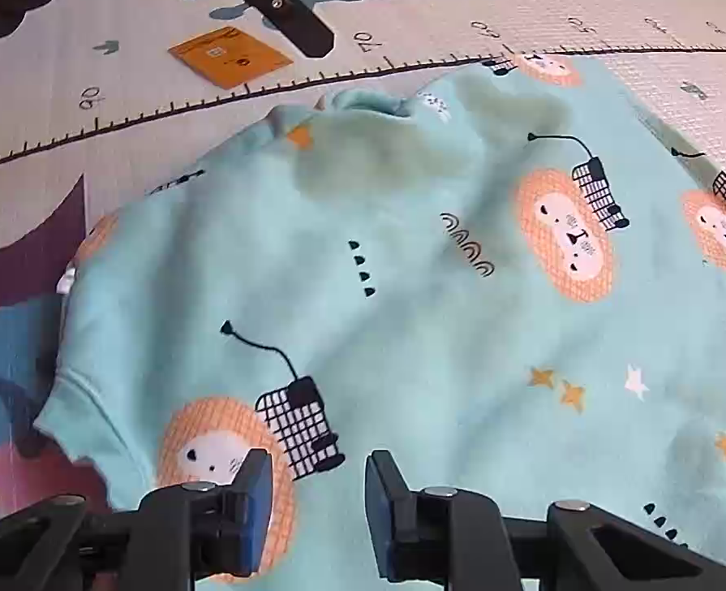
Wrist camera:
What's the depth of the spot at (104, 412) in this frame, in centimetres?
Around 21.6 centimetres.
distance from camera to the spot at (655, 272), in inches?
Around 11.2 inches.
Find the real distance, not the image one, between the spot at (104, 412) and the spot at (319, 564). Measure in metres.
Around 0.101 metres.
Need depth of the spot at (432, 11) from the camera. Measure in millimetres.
Around 473 millimetres.
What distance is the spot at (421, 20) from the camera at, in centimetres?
Around 45.8 centimetres.
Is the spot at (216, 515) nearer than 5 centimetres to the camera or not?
No.
